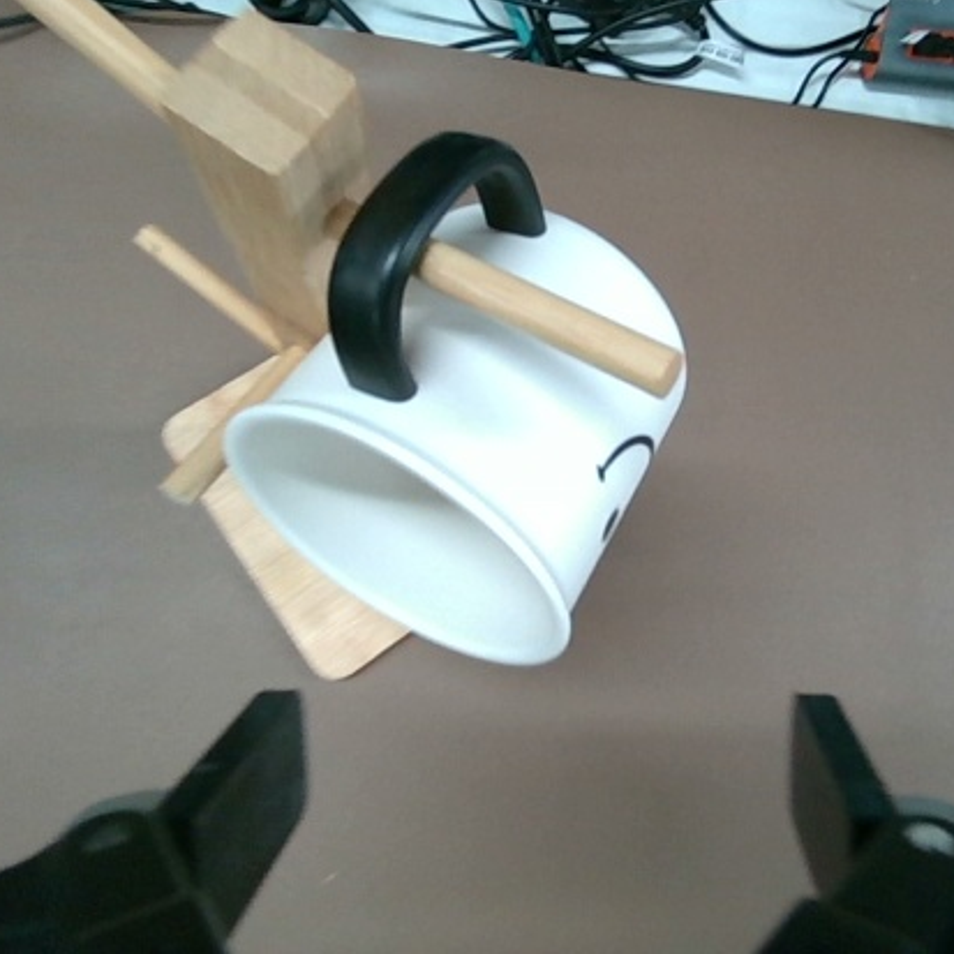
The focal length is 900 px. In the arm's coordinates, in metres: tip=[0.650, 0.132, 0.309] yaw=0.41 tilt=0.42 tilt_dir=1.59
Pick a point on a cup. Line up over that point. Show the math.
Cup: pixel (474, 460)
Going straight down, the gripper lands at: (485, 710)
Offset right in the image ~ -0.015 m
Offset up in the image ~ 0.056 m
Image right, in the arm's axes = (cos(yaw), sin(yaw)) = (cos(0.41), sin(0.41)) = (0.917, 0.399)
Image up, in the arm's axes = (-sin(yaw), cos(yaw)) = (-0.399, 0.917)
Move = offset right * image right + offset up * image up = -0.015 * (0.917, 0.399) + 0.056 * (-0.399, 0.917) = (-0.036, 0.045) m
New position = tip + move = (0.650, 0.132) + (-0.036, 0.045) = (0.614, 0.177) m
Length of the move = sqrt((-0.036)**2 + 0.045**2) = 0.058 m
Lined up before moving (within 0.02 m)? 0.058 >= 0.02, so no
